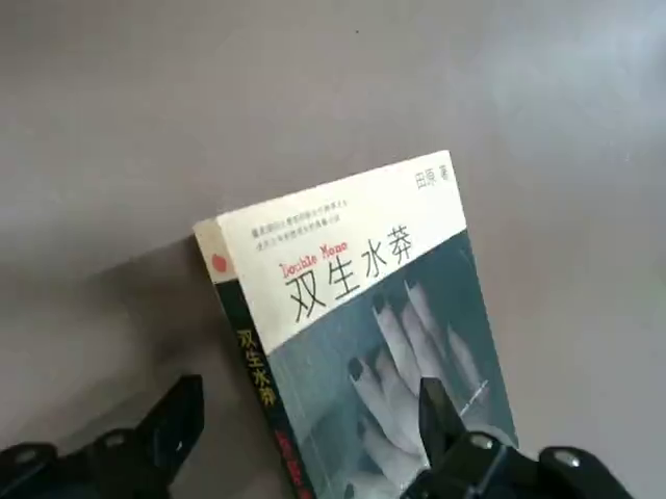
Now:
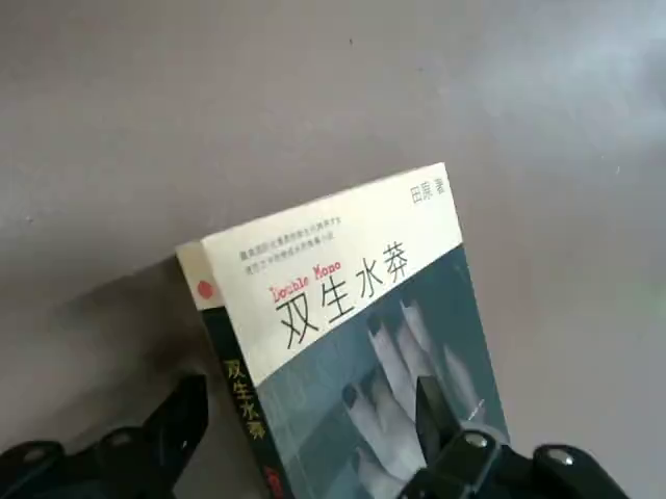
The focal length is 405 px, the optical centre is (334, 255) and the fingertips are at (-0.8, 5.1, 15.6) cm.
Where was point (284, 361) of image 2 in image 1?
[293, 332]
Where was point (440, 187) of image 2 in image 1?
[444, 174]
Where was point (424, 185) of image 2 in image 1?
[428, 172]
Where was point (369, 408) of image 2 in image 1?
[374, 381]
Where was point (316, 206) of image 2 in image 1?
[324, 189]
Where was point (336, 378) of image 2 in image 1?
[342, 351]
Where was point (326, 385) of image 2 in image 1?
[332, 357]
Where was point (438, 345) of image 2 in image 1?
[441, 325]
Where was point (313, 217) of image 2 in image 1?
[321, 200]
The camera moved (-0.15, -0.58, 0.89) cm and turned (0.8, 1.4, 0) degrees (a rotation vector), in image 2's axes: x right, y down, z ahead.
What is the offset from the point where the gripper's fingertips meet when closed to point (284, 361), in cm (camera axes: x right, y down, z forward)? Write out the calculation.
In image 1: (293, 332)
Lens distortion: small
Corrected for the turn = (293, 332) rotated by (-0.8, -1.4, 0) degrees = (283, 338)
Parallax in y = 338 − 361 = -23 px
Pixels from centre = 338 − 255 = 83 px
Depth = (focal length × move down − pixels from centre × move ahead) / parallax = (405 × (-0.58) − 83 × 0.89) / (-23) = (-234.9 − 73.87) / (-23) = -308.77 / (-23) = 13.4 cm
Right of the camera = (x − centre x) × depth / focal length = (284 − 334) × 13.4 / 405 = -1.7 cm
Down from the camera = (y − centre y) × depth / focal length = (361 − 255) × 13.4 / 405 = 3.5 cm
From the fingertips = (right, down, depth) − fingertips = (-1.7, 3.5, 13.4) − (-0.8, 5.1, 15.6) = (-0.9, -1.6, -2.2) cm
Is that point where the fingertips would close? no
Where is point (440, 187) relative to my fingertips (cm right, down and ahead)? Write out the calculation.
In image 1: (444, 174)
Lens distortion: small
Corrected for the turn = (444, 174) rotated by (-0.8, -1.4, 0) degrees = (433, 180)
Parallax in x = 433 − 440 = -7 px, too small to triangulate
Depth by eye ≈ 22.9 cm
Right of the camera = (x − centre x) × depth / focal length = (440 − 334) × 22.9 / 405 = 6.0 cm
Down from the camera = (y − centre y) × depth / focal length = (187 − 255) × 22.9 / 405 = -3.8 cm
From the fingertips = (right, down, depth) − fingertips = (6.0, -3.8, 22.9) − (-0.8, 5.1, 15.6) = (6.8, -8.9, 7.3) cm
Is that point where the fingertips would close? no
